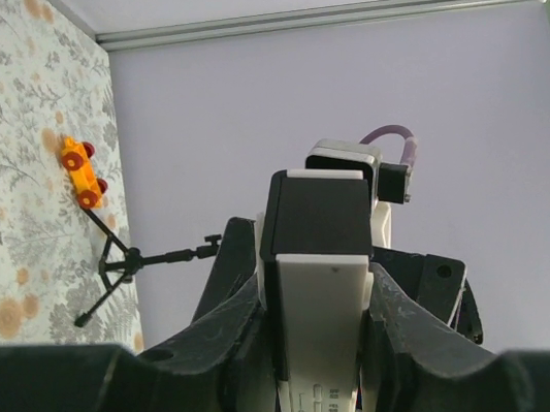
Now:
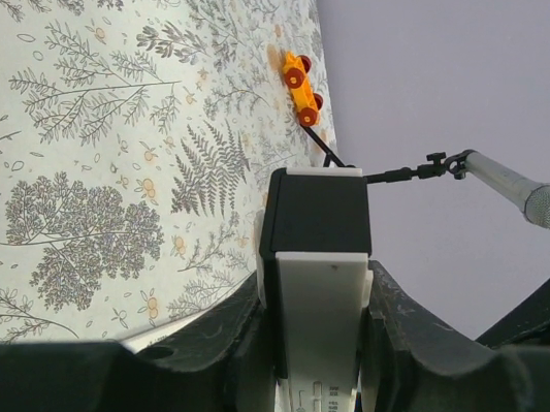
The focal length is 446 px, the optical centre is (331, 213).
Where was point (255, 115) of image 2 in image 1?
[17, 190]
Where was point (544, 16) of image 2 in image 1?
[311, 128]
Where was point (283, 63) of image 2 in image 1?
[62, 147]
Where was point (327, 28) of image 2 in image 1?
[126, 124]
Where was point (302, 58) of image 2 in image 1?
[85, 144]
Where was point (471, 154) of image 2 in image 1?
hidden
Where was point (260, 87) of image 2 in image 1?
[28, 165]
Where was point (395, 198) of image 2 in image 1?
[189, 283]
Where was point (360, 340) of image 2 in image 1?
on the gripper
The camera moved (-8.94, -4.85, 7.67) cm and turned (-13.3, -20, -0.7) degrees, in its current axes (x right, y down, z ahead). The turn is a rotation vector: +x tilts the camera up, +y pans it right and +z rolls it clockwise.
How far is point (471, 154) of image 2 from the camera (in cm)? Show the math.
In image 1: hidden, so can't triangulate
Estimated depth ≈ 65.9 cm
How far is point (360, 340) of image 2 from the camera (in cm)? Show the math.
In image 1: it moves with the camera, so can't triangulate
Estimated depth ≈ 11.2 cm
